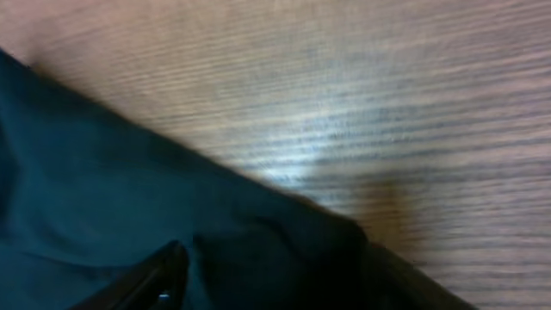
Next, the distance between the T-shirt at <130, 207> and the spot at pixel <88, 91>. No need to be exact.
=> About 7 centimeters
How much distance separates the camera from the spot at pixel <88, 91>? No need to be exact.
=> About 15 centimeters
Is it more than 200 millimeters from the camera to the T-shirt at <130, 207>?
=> No
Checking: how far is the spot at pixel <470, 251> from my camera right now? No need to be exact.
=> About 10 centimeters
